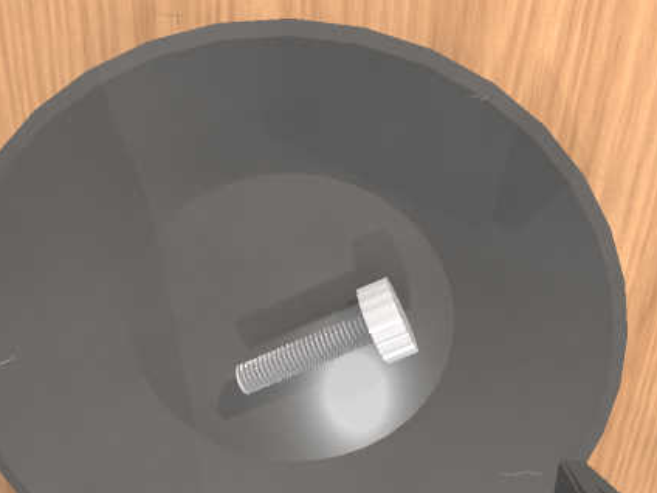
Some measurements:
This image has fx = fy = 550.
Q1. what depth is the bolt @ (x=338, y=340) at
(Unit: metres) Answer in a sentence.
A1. Measured from the camera, the bolt @ (x=338, y=340) is 0.132 meters away.

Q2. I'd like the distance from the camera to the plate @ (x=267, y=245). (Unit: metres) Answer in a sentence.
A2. The camera sees the plate @ (x=267, y=245) at a depth of 0.136 meters.

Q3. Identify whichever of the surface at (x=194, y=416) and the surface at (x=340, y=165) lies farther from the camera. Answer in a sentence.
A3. Between the surface at (x=194, y=416) and the surface at (x=340, y=165), the object deeper in the scene is the surface at (x=194, y=416).

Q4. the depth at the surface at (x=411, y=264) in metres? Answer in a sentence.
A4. The surface at (x=411, y=264) is at a depth of 0.138 meters.

